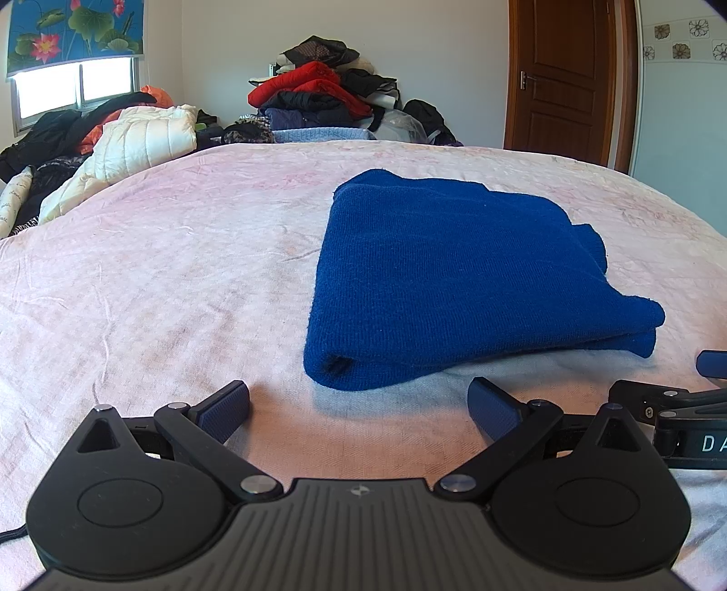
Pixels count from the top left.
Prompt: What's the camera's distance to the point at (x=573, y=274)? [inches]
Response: Approximately 6.5 in.

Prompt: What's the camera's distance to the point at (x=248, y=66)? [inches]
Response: Approximately 82.0 in.

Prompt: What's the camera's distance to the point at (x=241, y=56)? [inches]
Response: Approximately 80.4 in.

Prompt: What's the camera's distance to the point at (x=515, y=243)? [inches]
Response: Approximately 7.7 in.

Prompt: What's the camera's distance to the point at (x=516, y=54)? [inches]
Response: Approximately 67.2 in.

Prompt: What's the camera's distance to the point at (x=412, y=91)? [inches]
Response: Approximately 79.9 in.

